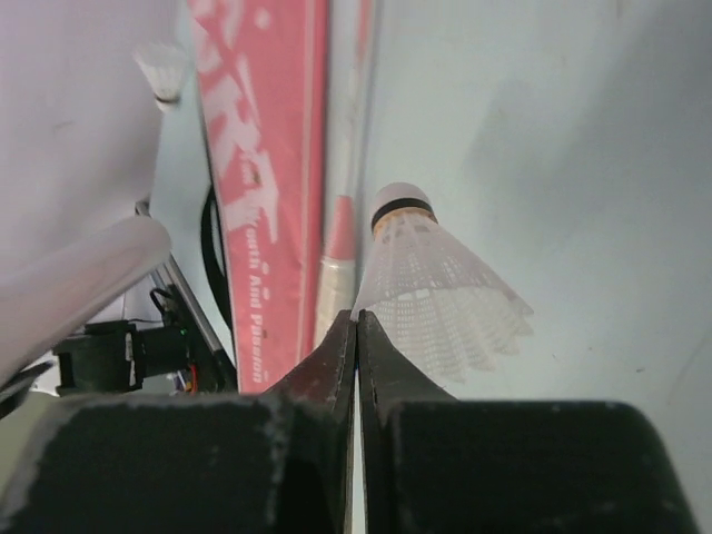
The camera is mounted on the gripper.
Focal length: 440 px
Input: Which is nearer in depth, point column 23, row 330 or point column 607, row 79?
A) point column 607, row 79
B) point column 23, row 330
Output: A)
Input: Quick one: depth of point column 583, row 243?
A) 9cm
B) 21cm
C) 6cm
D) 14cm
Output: B)
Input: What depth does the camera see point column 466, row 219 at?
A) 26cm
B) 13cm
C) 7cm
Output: A)
